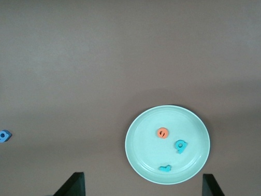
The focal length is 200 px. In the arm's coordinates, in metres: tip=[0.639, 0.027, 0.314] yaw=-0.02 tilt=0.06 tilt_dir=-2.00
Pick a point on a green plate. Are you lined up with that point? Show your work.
Green plate: at (144, 158)
Where the gripper would land: (156, 108)
Gap right in the image ≈ -0.029 m
Gap up in the image ≈ -0.128 m
Image right, in the arm's axes = (cos(yaw), sin(yaw)) = (cos(-0.02), sin(-0.02)) = (1.000, -0.020)
Image up, in the arm's axes = (-sin(yaw), cos(yaw)) = (0.020, 1.000)
Move = gap right × image right + gap up × image up = -0.029 × (1.000, -0.020) + (-0.128) × (0.020, 1.000) = (-0.032, -0.127) m
Goal = tip + move = (0.639, 0.027) + (-0.032, -0.127) = (0.607, -0.100) m
Distance to move = √((-0.032)² + (-0.127)²) = 0.131 m
Lined up (within 0.02 m)? 0.131 ≥ 0.02, so no
